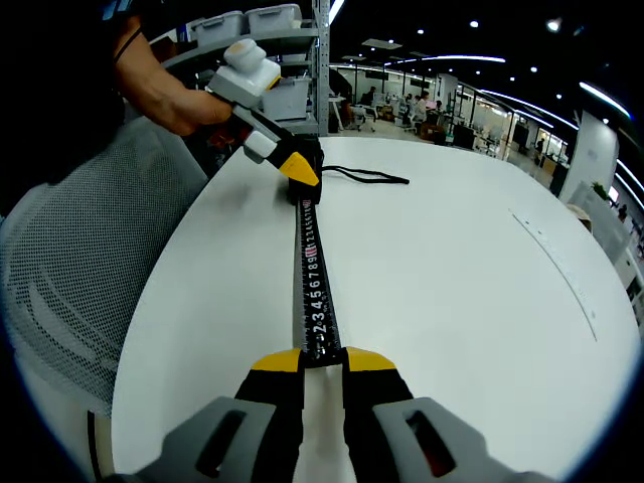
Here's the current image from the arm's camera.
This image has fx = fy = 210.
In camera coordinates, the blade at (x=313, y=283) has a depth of 162mm.
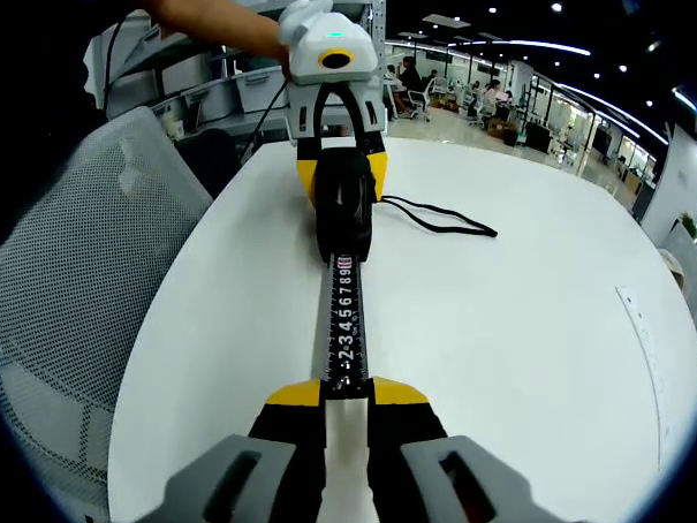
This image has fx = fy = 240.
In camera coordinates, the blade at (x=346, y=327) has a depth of 141mm.
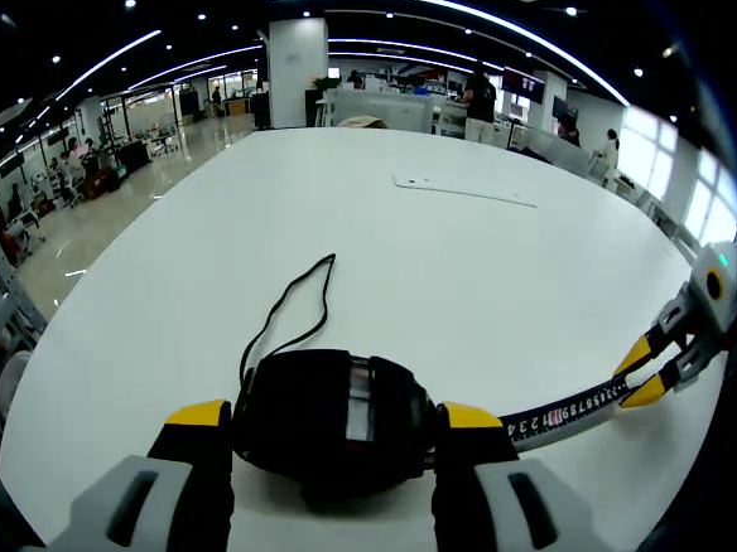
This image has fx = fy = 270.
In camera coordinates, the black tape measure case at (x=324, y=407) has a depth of 75mm.
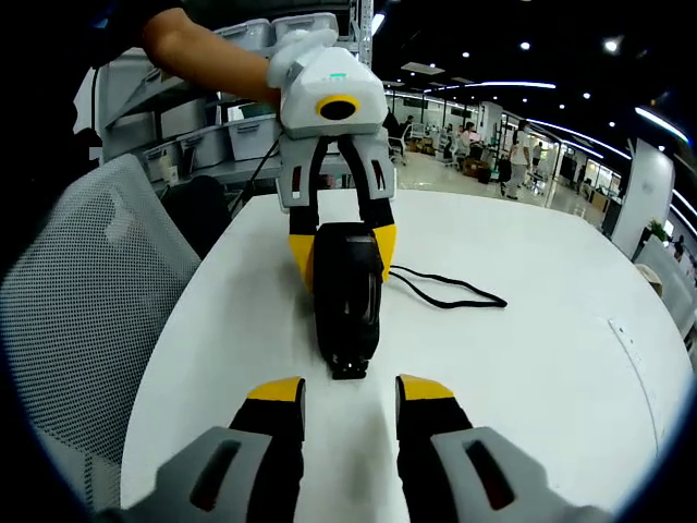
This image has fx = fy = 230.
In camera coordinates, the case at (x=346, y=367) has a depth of 151mm.
